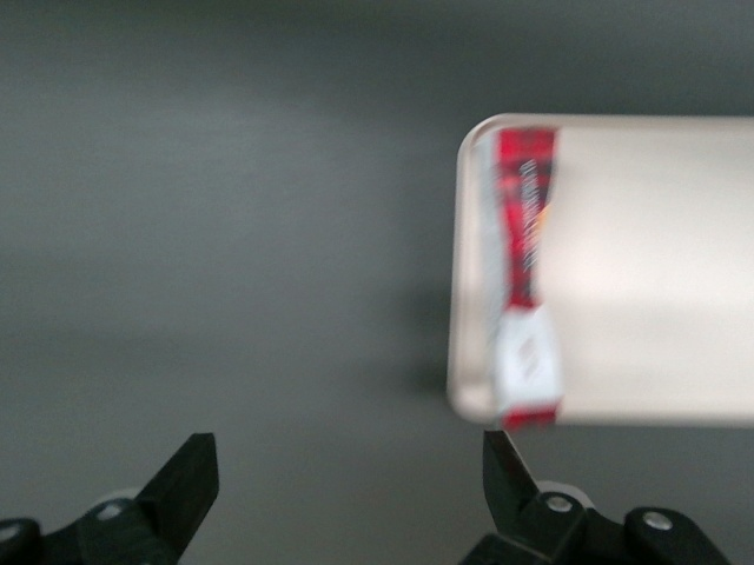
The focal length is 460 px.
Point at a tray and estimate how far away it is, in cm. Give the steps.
Pixel: (660, 258)
Edges: (600, 422), (604, 117)
Apparent size = √((604 − 600)² + (422 − 117)²) = 305 px
True size ≈ 25.7 cm
Depth = focal length × true size / apparent size = 460 × 25.7 / 305 = 38.8 cm
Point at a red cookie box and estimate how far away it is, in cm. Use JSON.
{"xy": [526, 277], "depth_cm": 34.4}
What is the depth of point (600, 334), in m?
0.387
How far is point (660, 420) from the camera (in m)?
0.401
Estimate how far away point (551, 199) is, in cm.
36.8
